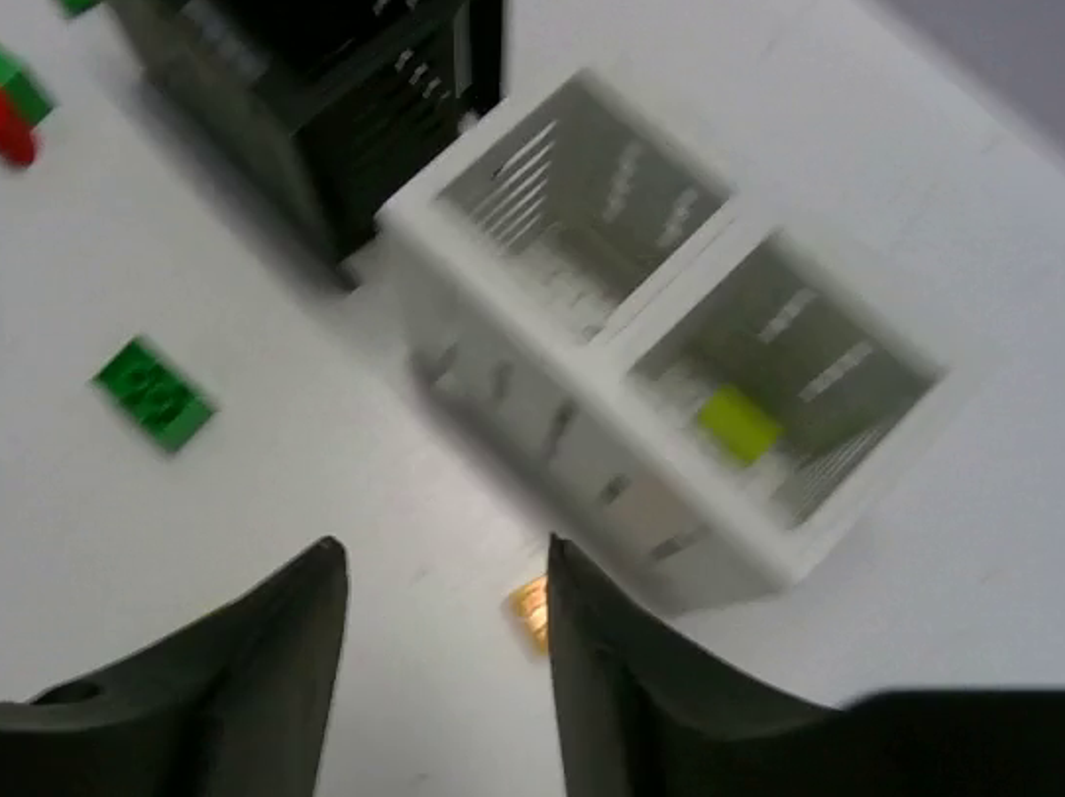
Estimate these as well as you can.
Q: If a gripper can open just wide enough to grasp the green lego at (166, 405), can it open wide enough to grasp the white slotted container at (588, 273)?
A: no
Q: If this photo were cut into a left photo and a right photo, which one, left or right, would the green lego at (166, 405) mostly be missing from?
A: right
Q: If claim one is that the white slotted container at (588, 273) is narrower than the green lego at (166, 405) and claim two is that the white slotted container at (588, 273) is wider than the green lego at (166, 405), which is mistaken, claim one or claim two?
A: claim one
